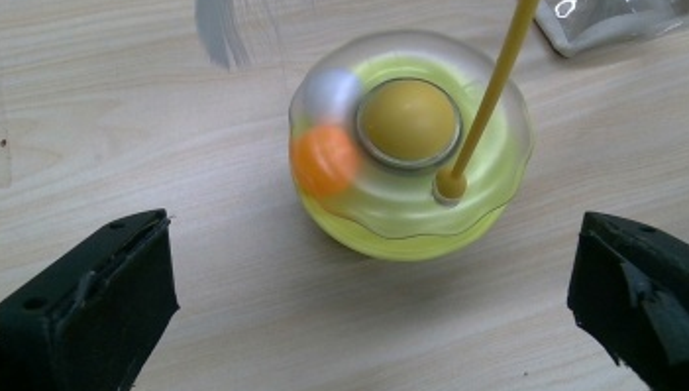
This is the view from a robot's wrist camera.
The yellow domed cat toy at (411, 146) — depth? roughly 14.5 centimetres
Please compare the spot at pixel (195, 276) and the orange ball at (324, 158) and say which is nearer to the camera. the orange ball at (324, 158)
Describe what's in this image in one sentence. A round, translucent yellow-green toy with balls inside and a thin rod sticking up from it sits on a light surface between two black gripper jaws.
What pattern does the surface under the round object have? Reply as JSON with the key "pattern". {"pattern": "wood grain"}
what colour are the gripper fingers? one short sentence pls The gripper fingers are black.
